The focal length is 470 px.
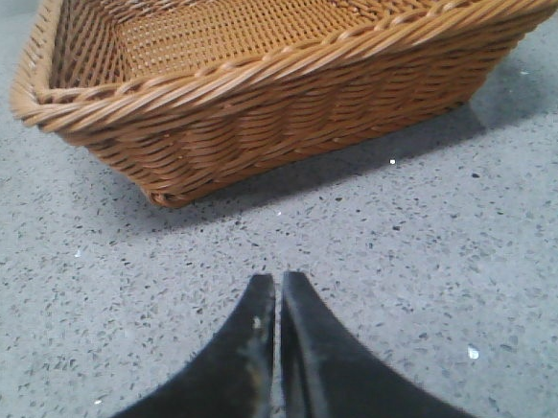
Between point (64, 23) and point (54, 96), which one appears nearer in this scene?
point (54, 96)

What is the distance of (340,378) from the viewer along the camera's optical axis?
7.2 centimetres

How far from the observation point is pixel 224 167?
21.1 cm

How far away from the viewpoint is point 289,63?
167mm

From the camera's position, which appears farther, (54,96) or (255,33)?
(255,33)

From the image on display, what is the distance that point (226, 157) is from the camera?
206 mm

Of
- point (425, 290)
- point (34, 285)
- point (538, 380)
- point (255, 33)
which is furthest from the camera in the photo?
point (255, 33)

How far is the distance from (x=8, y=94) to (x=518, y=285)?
369 mm

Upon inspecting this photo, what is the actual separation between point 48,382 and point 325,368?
122 mm

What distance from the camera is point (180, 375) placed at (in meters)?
0.07

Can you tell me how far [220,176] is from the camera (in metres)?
0.21

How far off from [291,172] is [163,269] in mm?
77

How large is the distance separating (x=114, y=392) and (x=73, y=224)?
0.318 feet

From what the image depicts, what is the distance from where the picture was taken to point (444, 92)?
0.22 meters

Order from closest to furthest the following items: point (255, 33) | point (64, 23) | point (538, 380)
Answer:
1. point (538, 380)
2. point (64, 23)
3. point (255, 33)

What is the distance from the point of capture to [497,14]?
175mm

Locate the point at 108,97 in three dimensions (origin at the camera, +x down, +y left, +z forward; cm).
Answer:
(-3.9, 6.0, 16.5)

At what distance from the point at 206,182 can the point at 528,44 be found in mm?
218

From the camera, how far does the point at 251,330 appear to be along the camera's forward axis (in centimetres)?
9.3

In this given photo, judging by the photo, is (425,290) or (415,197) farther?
(415,197)

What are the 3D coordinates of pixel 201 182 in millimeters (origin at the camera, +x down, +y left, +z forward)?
(-12, 35, 213)

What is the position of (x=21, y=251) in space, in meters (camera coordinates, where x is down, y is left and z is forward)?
(0.019, 0.115, 0.211)

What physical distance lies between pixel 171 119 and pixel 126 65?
0.19 metres
